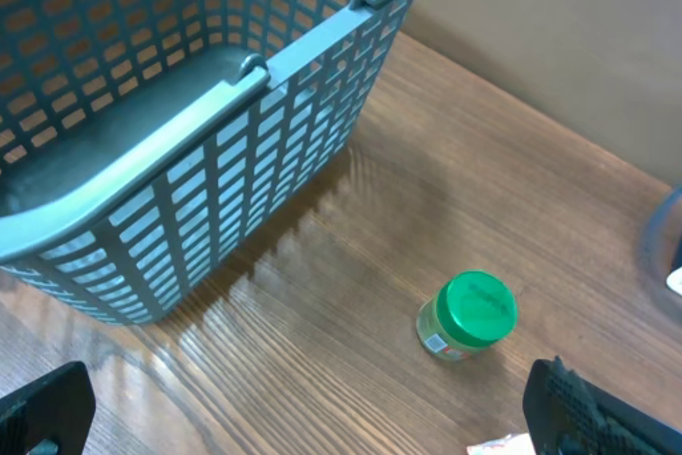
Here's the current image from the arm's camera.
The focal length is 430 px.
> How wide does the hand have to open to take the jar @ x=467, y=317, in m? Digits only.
0.063
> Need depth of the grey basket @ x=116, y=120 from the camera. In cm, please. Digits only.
50.8
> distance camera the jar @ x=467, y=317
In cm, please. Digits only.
37.4
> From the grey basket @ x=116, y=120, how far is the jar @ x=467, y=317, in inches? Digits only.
17.3
